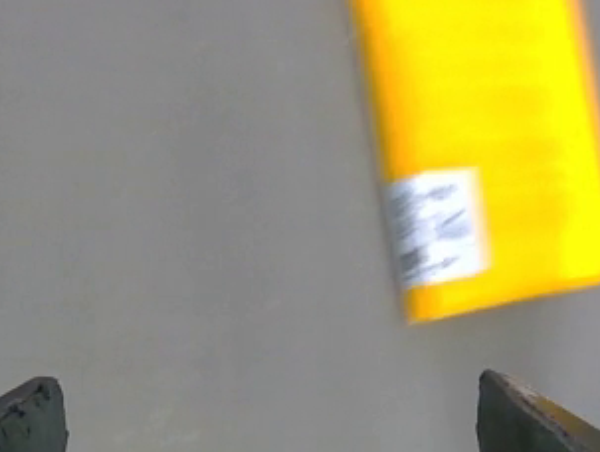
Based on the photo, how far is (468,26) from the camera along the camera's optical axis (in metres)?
0.59

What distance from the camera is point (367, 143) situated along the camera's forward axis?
526 millimetres

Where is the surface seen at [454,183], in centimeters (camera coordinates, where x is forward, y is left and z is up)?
(55.1, -10.7, 2.9)

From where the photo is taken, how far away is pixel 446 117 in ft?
1.83

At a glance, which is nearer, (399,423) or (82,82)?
(82,82)

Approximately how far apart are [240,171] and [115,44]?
101 millimetres

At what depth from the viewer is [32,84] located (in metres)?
0.41

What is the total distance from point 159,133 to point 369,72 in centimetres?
16.6

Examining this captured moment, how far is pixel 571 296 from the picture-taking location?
614 millimetres

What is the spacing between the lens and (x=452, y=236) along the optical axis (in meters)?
0.54

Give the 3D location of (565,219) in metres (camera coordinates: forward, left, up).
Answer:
(0.619, -0.208, 0.005)

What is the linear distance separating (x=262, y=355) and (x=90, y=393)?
0.11m

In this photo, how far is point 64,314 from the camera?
394 millimetres

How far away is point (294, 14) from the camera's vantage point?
0.51 metres

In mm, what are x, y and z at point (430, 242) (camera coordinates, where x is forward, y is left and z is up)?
(529, -88, -12)

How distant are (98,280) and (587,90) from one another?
0.45 metres

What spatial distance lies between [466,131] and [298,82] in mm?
137

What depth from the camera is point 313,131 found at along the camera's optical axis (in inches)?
19.80

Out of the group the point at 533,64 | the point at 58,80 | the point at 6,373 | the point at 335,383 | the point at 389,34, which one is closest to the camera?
the point at 6,373

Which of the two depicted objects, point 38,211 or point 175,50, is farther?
point 175,50

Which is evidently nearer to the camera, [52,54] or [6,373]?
[6,373]

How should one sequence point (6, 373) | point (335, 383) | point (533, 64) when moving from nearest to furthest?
point (6, 373), point (335, 383), point (533, 64)

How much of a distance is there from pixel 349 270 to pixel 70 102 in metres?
0.20
